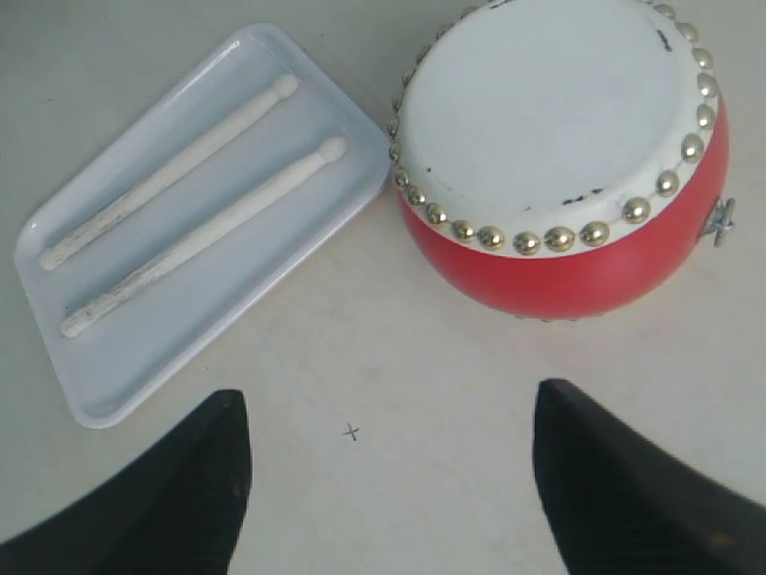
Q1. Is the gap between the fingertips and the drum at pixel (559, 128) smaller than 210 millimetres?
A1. Yes.

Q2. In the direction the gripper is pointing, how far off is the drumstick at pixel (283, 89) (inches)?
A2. 12.6 inches.

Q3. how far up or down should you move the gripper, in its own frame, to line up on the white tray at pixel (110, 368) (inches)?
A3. Down 4.8 inches.

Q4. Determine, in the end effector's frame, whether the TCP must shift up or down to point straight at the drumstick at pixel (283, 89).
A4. Up.

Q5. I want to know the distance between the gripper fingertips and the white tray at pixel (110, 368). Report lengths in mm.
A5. 318 millimetres.

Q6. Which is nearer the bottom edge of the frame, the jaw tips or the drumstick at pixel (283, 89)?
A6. The jaw tips.

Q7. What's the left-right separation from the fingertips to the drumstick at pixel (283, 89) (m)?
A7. Left 0.065 metres.

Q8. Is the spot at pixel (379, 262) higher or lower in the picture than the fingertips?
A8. Higher.

